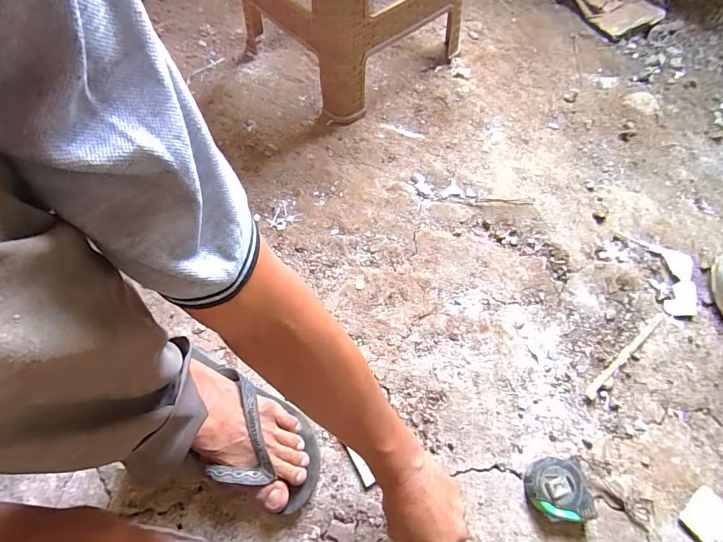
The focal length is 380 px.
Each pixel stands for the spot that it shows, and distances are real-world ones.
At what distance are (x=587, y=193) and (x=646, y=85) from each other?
405 millimetres

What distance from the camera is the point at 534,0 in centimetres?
103.4

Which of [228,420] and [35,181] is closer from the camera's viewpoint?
[35,181]

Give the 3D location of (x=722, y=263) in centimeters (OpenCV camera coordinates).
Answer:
(59.4, -1.2, 62.2)

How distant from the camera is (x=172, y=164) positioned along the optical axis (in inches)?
6.17

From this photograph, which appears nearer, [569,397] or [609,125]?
[569,397]

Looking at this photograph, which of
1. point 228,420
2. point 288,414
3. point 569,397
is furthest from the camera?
point 569,397

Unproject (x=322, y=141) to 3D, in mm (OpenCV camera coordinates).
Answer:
(-76, -254, 740)

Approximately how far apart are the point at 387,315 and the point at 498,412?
21.0cm

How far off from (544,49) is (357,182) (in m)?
0.634

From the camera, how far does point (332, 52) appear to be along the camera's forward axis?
665 millimetres

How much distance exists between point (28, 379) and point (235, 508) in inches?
16.47

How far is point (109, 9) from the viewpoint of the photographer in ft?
0.457

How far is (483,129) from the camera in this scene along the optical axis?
0.777 m

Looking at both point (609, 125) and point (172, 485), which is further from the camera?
point (609, 125)

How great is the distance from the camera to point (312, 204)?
67.7 centimetres

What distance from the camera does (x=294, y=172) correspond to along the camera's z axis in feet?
2.317

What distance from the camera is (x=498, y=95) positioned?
0.814m

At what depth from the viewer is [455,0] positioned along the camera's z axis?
739mm

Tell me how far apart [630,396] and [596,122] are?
580 millimetres

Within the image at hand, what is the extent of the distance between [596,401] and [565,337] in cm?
10.0

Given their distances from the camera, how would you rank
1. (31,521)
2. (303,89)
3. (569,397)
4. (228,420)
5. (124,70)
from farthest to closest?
(303,89) → (569,397) → (228,420) → (31,521) → (124,70)

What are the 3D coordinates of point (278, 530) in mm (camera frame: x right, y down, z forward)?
(-102, 321, 466)
